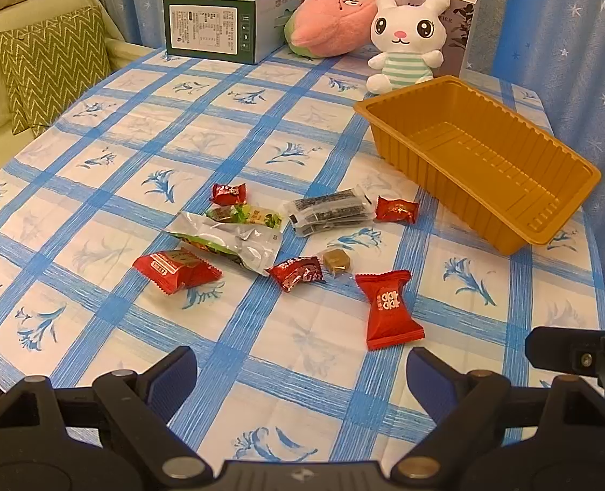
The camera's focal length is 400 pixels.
**Find how much deeper the spot at (80, 118) is than the spot at (520, 381) in this image.**
around 25.6 cm

**Does the gap between the lens and the spot at (157, 269) exceed 70 cm?**
no

**How far is the spot at (381, 349) away from the spot at (16, 43)?**
around 138.4 cm

**Which is closest to the camera between the spot at (92, 27) and the spot at (381, 349)?**
the spot at (381, 349)

**Please tell me the depth of the spot at (288, 334) as seen from the camera.**
around 33.0 cm

**The spot at (16, 43) — depth?**
around 93.7 cm

**how far the spot at (520, 381) from the spot at (80, 118)**
around 68.6 cm

